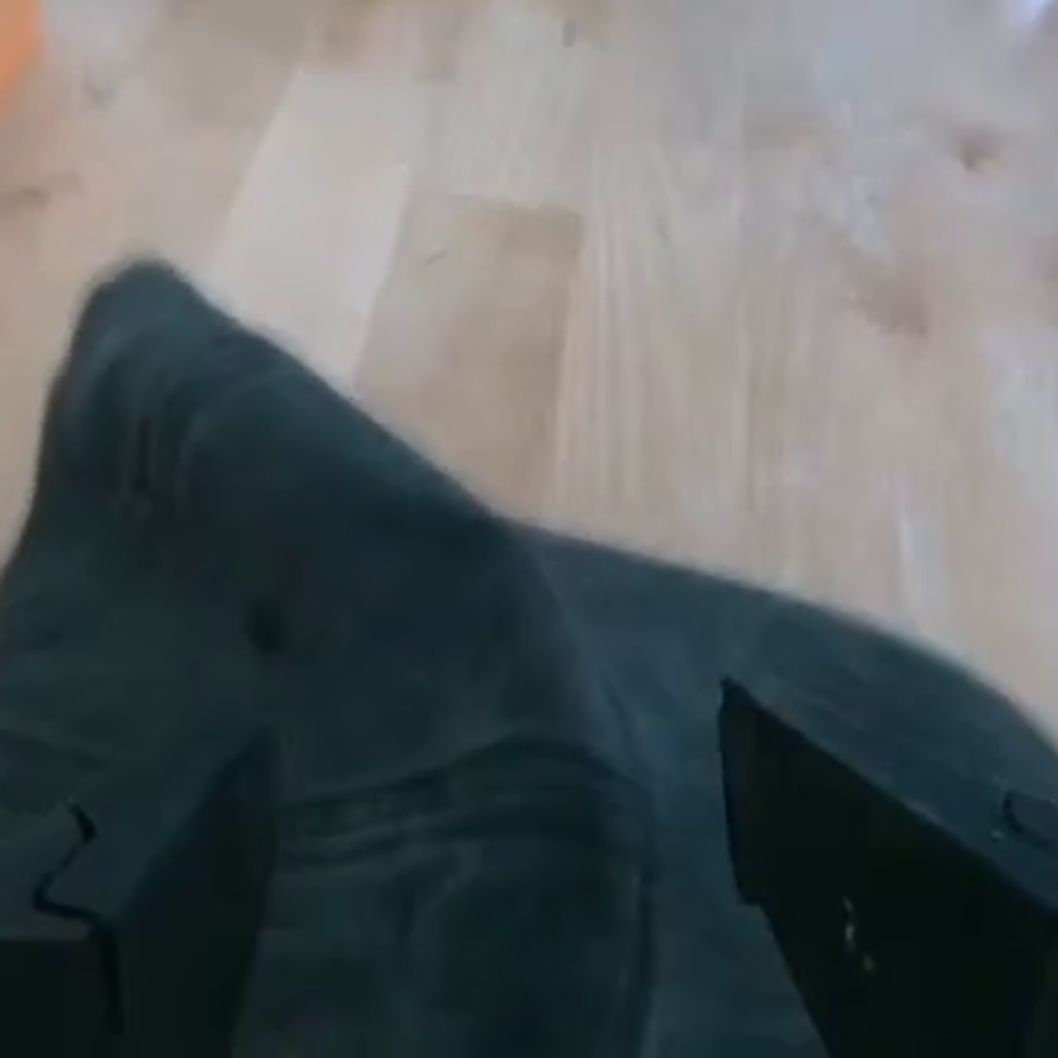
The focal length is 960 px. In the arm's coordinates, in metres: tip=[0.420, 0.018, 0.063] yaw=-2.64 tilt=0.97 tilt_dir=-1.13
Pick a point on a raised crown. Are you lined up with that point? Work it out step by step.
Raised crown: at (427, 677)
Going straight down, the gripper lands at: (441, 847)
Gap right in the image ≈ -0.002 m
Gap up in the image ≈ 0.029 m
Image right, in the arm's axes = (cos(yaw), sin(yaw)) = (cos(-2.64), sin(-2.64)) = (-0.877, -0.481)
Image up, in the arm's axes = (-sin(yaw), cos(yaw)) = (0.481, -0.877)
Move = gap right × image right + gap up × image up = -0.002 × (-0.877, -0.481) + 0.029 × (0.481, -0.877) = (0.016, -0.024) m
Target = tip + move = (0.420, 0.018) + (0.016, -0.024) = (0.436, -0.006) m
Distance to move = √(0.016² + (-0.024)²) = 0.029 m
Lined up (within 0.02 m)? 0.029 ≥ 0.02, so no
